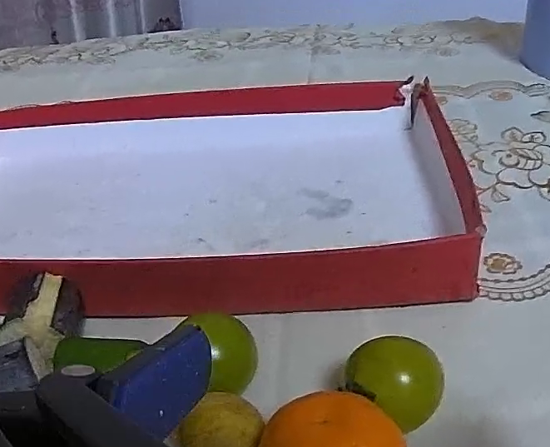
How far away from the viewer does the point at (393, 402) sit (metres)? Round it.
The camera is 0.19 metres from the point at (393, 402).

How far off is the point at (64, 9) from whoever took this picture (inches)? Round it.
About 47 inches.

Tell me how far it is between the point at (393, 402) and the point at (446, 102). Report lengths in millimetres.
~327 millimetres

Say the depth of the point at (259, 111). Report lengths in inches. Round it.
I'd say 16 inches.

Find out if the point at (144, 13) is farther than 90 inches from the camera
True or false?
false

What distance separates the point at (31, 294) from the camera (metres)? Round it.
Roughly 0.24 metres.

